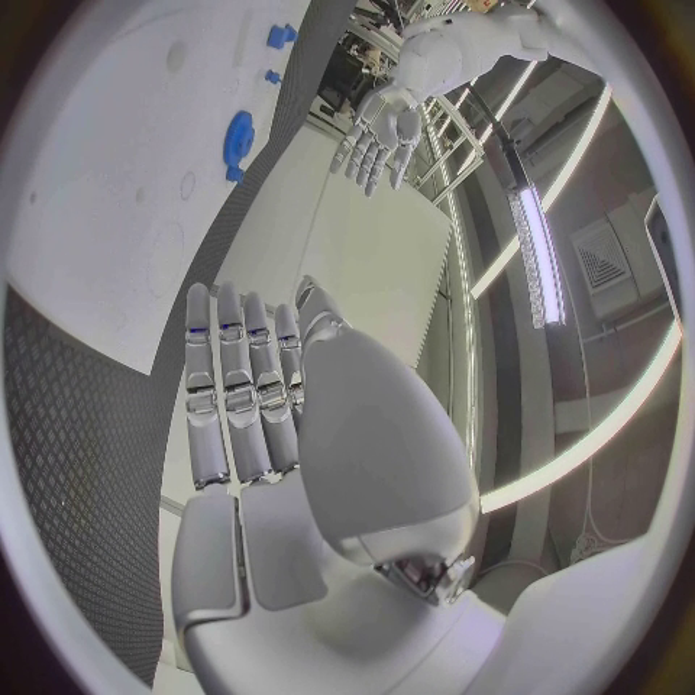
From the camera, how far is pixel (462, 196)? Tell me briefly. Around 200.2cm.
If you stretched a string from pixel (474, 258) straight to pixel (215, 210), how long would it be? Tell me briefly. Somewhere around 257.3cm.
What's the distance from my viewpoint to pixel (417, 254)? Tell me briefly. 118.6cm from the camera.
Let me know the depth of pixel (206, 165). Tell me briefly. Somewhere near 14.8cm.
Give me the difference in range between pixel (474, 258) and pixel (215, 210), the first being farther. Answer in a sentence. The gap is 172.3cm.
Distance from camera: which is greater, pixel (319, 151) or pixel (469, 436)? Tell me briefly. Farther: pixel (469, 436)
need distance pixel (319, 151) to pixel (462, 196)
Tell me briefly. Roughly 216.5cm.
